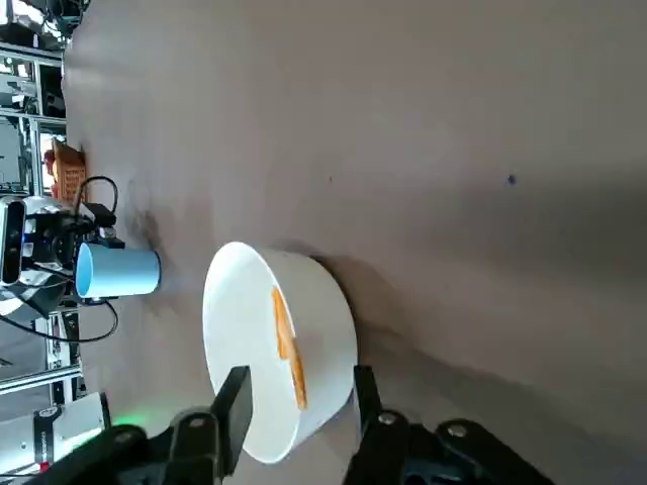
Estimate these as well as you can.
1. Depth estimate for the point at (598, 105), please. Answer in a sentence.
From the viewpoint of this photo, the point at (598, 105) is 11.7 centimeters away.
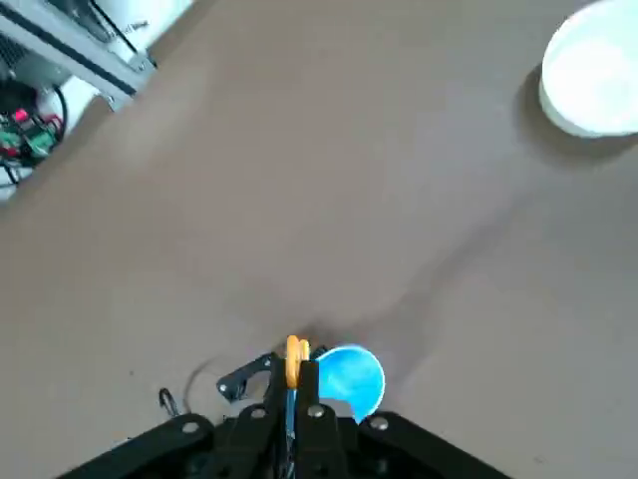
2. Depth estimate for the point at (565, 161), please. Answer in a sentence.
From the viewpoint of this photo, the point at (565, 161) is 38.0 centimeters away.
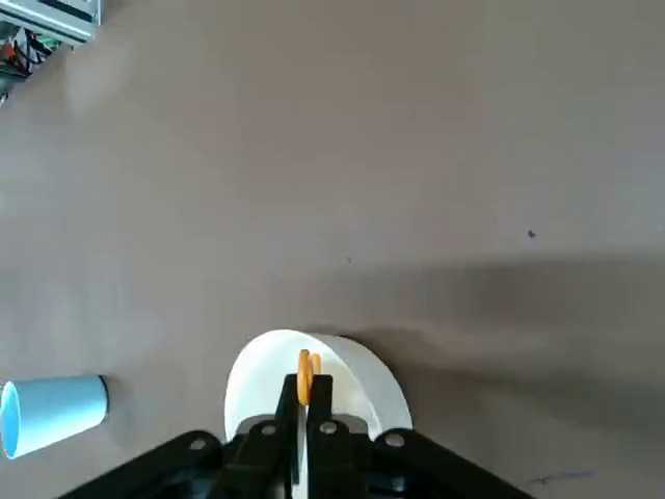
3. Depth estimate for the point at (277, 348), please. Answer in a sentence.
From the viewpoint of this photo, the point at (277, 348) is 23.3 centimeters away.
